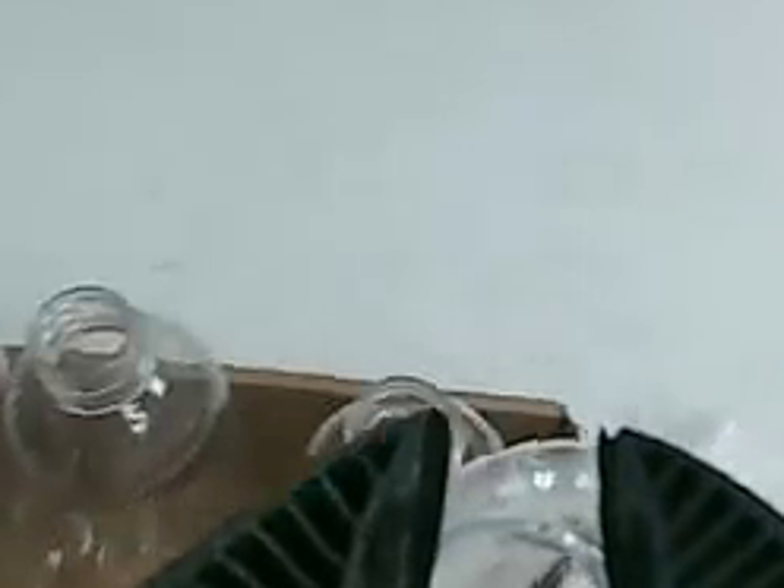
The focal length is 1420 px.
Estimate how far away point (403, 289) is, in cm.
38.8
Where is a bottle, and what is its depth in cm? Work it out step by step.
Location: (118, 396)
Opposite edges: (11, 382), (188, 465)
Size in the image = √((188 - 11)² + (465 - 382)²) = 195 px
Real size ≈ 3.4 cm
Distance from the camera = focal length × real size / size in the image = 1420 × 3.4 / 195 = 24.8 cm
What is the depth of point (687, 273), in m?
0.40
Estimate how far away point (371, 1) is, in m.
0.44
